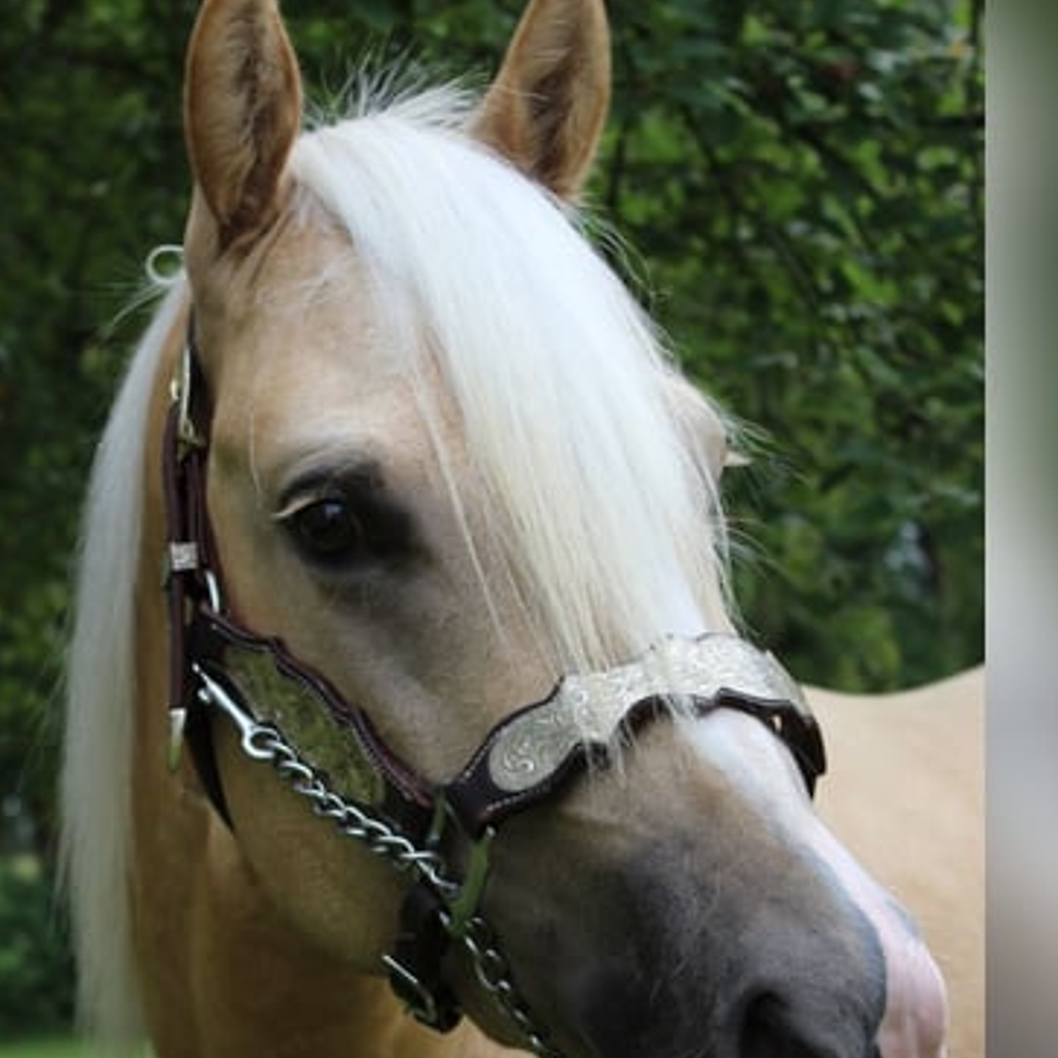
Input: Checking: how far is the chain at 403,861 from my camera right now?
A. 1.33 metres
B. 0.75 metres
Output: A. 1.33 metres
Input: What's the camera depth reading for the engraved silver plate at 628,692?
A. 1.26 metres
B. 2.30 metres
C. 0.69 metres
D. 0.38 metres
Output: A. 1.26 metres
Input: I'd like the distance from the camera to the spot at 362,429.
A. 1.32 metres
B. 0.76 metres
C. 0.44 metres
Output: A. 1.32 metres
Input: depth of the spot at 456,998
A. 0.68 metres
B. 1.35 metres
Output: B. 1.35 metres
Input: What's the z-distance of the spot at 316,444 from the camera?
A. 0.82 metres
B. 1.32 metres
C. 0.31 metres
D. 0.50 metres
Output: B. 1.32 metres
